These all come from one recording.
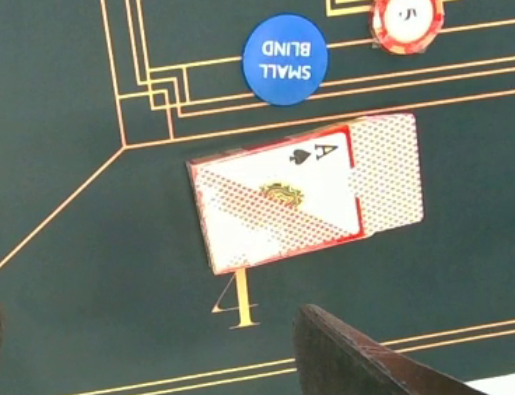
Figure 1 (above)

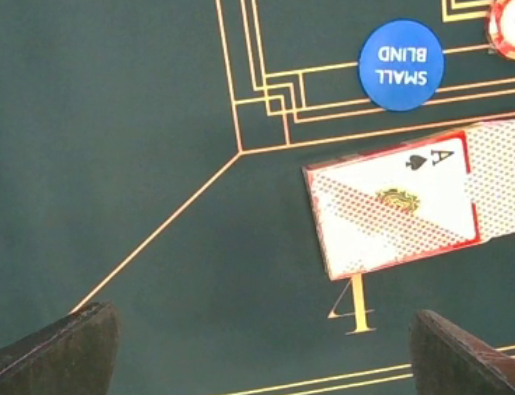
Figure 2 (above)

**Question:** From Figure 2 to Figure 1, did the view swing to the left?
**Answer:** No.

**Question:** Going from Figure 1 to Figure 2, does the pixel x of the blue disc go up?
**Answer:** Yes.

